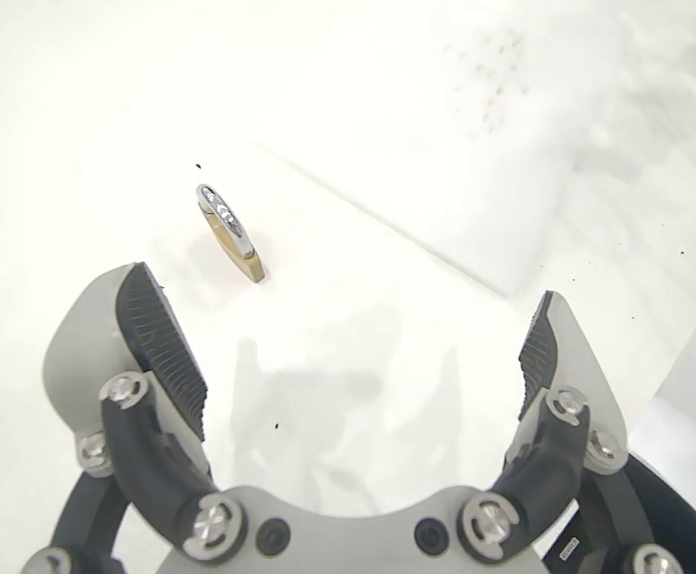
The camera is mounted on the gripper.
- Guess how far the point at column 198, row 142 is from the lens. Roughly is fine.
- 24 centimeters
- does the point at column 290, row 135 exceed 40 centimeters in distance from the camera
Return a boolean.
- False
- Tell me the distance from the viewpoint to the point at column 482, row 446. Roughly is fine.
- 22 centimeters
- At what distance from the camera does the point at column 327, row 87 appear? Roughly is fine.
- 26 centimeters
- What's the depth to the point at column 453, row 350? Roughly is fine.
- 23 centimeters
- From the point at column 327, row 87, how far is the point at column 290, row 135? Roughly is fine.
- 5 centimeters
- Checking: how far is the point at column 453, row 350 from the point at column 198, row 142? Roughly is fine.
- 21 centimeters
